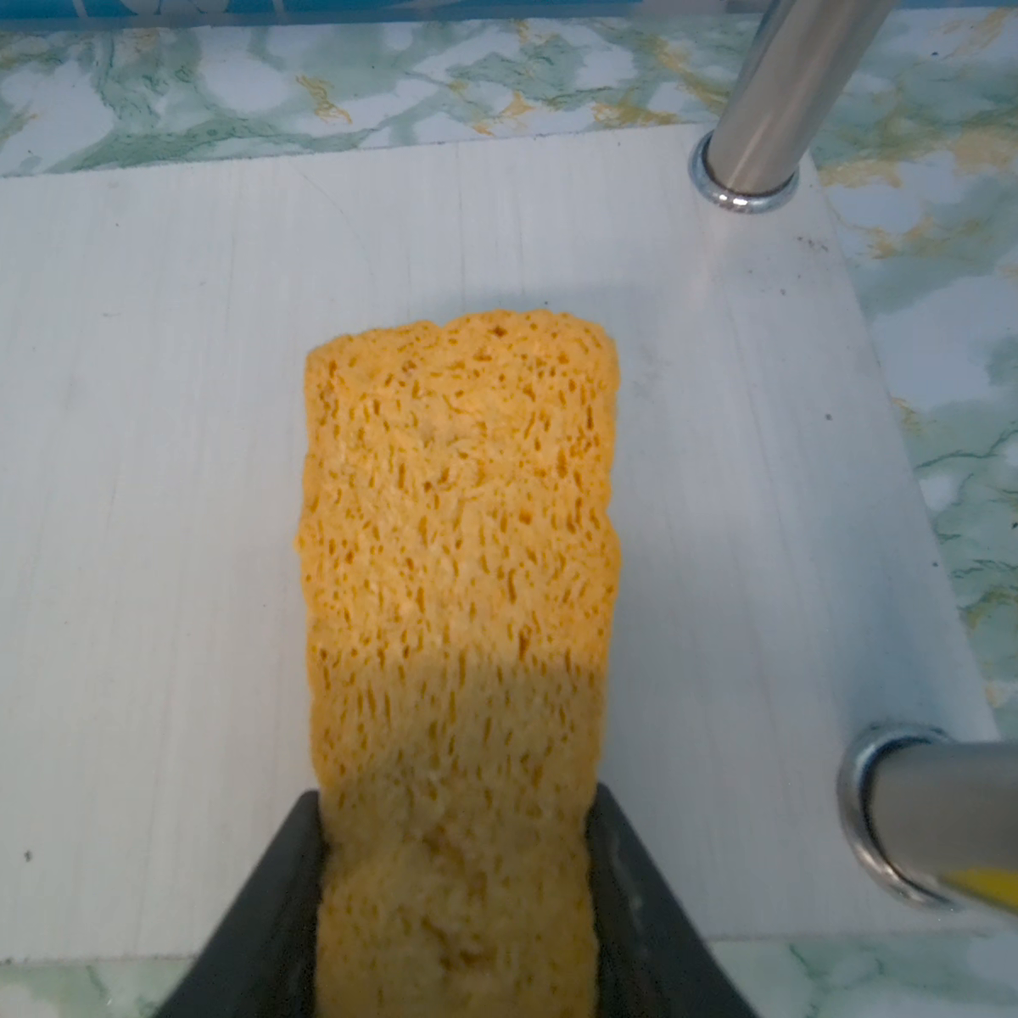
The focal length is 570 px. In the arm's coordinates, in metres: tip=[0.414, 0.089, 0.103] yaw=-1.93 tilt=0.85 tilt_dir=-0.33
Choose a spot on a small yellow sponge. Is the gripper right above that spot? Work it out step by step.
Small yellow sponge: at (456, 542)
Spot straight below the gripper: (435, 817)
Gap right in the image ≈ 0.005 m
Gap up in the image ≈ 0.040 m
Image right, in the arm's axes = (cos(yaw), sin(yaw)) = (cos(-1.93), sin(-1.93)) = (-0.352, -0.936)
Image up, in the arm's axes = (-sin(yaw), cos(yaw)) = (0.936, -0.352)
Move = gap right × image right + gap up × image up = 0.005 × (-0.352, -0.936) + 0.040 × (0.936, -0.352) = (0.036, -0.019) m
Goal = tip + move = (0.414, 0.089) + (0.036, -0.019) = (0.450, 0.070) m
Distance to move = √(0.036² + (-0.019)²) = 0.041 m
Lined up (within 0.02 m)? 0.041 ≥ 0.02, so no
